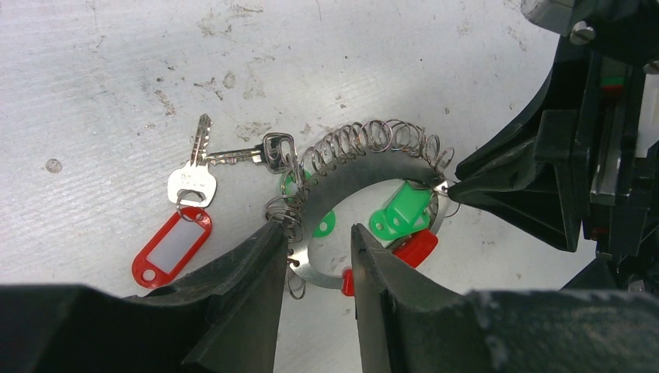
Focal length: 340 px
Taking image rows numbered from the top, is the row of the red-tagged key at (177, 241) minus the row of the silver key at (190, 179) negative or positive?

positive

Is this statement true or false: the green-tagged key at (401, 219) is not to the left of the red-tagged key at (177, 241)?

true

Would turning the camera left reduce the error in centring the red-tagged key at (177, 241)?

yes

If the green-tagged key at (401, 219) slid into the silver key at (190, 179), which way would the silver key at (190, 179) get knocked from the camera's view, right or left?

left

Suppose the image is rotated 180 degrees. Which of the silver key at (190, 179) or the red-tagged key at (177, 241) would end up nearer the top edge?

the red-tagged key

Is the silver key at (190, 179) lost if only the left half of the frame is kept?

no

